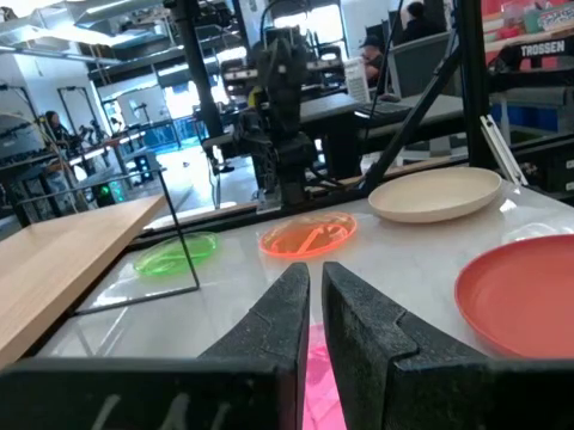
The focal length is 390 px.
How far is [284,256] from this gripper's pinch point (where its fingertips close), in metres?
0.467

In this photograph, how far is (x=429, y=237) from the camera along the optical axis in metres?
0.534

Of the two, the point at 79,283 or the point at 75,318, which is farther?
the point at 75,318

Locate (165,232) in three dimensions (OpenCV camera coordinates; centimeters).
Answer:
(-25.4, 3.6, 80.3)

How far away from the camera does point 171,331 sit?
470mm

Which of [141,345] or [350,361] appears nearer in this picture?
[350,361]

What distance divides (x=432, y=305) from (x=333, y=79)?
0.381m

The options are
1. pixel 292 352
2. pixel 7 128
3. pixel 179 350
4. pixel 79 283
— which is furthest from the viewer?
pixel 7 128

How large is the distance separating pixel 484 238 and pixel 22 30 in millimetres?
5284

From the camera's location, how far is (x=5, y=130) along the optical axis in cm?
349.9

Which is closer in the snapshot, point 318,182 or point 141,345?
point 141,345

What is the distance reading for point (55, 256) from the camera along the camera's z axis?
347mm

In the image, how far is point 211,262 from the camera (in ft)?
2.092

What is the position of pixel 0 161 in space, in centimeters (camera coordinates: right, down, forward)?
(-260.6, -48.4, 344.3)

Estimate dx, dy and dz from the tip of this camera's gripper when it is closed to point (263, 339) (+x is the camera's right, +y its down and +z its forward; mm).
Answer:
(-12, 1, -46)

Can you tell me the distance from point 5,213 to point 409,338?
4.470 m

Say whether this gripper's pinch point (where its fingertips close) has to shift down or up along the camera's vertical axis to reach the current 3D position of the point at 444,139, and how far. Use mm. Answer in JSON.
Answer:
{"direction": "up", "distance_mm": 192}

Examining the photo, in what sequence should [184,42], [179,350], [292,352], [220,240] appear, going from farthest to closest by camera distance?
[184,42] > [220,240] > [179,350] > [292,352]

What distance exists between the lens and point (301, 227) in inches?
26.12

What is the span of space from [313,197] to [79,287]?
0.547m

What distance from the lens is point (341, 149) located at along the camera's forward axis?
1.078 metres

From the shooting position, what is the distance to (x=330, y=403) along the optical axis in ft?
1.010

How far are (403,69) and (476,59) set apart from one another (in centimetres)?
161.7

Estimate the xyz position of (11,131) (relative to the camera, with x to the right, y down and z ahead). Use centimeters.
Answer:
(-256.1, -77.2, 352.1)

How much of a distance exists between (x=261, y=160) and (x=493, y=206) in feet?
1.412

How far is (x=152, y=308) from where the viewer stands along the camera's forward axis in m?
0.536

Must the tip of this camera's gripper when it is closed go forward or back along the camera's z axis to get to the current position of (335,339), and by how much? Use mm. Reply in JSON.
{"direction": "back", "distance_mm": 22}
